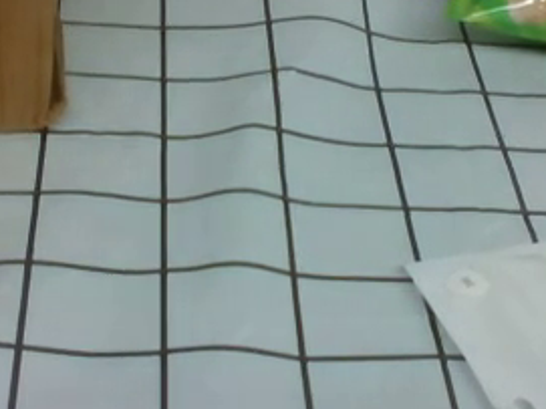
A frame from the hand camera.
[request] Between pixel (222, 192) and pixel (111, 27), which is at greater depth?
[a] pixel (111, 27) [b] pixel (222, 192)
[reply] a
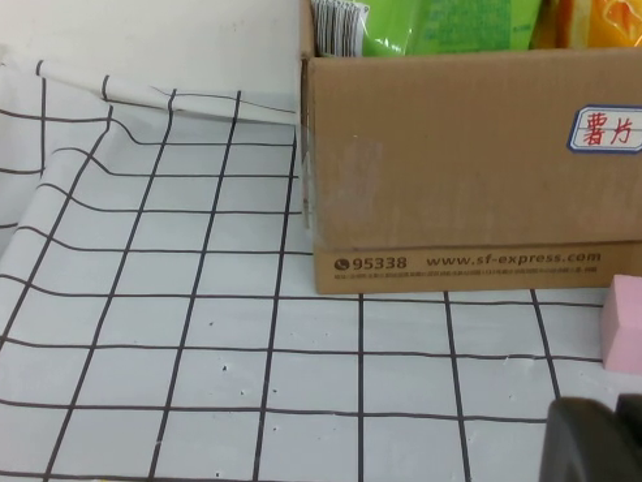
[request] Between pixel (198, 67) and pixel (14, 318), which is at greater depth?
[a] pixel (14, 318) [b] pixel (198, 67)
[reply] b
